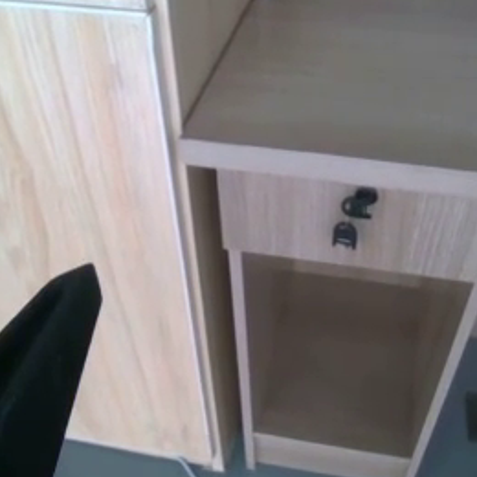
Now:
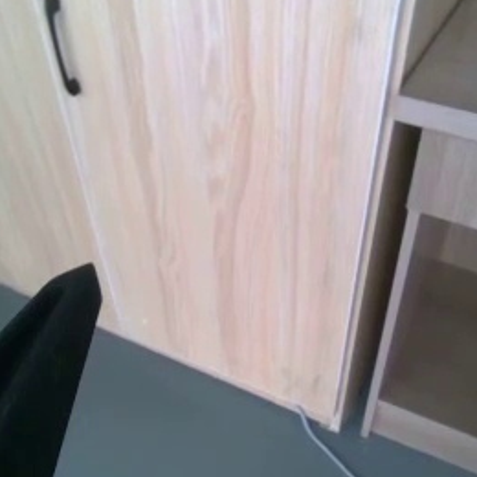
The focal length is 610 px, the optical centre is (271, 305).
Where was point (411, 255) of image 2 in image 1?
[246, 291]
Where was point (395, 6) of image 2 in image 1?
[148, 47]
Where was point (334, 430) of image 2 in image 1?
[219, 470]
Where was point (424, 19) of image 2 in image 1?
[192, 52]
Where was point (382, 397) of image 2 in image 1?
[257, 429]
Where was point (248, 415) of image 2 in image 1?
[126, 475]
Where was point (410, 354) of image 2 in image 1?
[280, 377]
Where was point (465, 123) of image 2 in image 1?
[256, 159]
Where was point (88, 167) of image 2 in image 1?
out of view
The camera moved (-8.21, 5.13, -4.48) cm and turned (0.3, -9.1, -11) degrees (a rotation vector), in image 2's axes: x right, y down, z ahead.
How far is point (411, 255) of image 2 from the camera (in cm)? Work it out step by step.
In image 1: (246, 291)
Lens distortion: small
Without the rotation = (246, 291) rotated by (-0.3, 9.1, 11) degrees = (345, 299)
Disparity in x = 345 - 411 = -66 px
Pixels from centre = 345 - 271 = 74 px
Depth = (focal length × move right - pixels from centre × move ahead) / disparity = (610 × (-8.21) - 74 × (-4.48)) / (-66) = (-5008.1 - (-331.52)) / (-66) = -4676.58 / (-66) = 70.9 cm
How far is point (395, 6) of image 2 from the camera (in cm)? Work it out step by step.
In image 1: (148, 47)
Lens distortion: small
Without the rotation = (148, 47) rotated by (-0.3, 9.1, 11) degrees = (296, 45)
Disparity in x = 296 - 395 = -99 px
Pixels from centre = 296 - 271 = 25 px
Depth = (focal length × move right - pixels from centre × move ahead) / disparity = (610 × (-8.21) - 25 × (-4.48)) / (-99) = (-5008.1 - (-112)) / (-99) = -4896.1 / (-99) = 49.5 cm
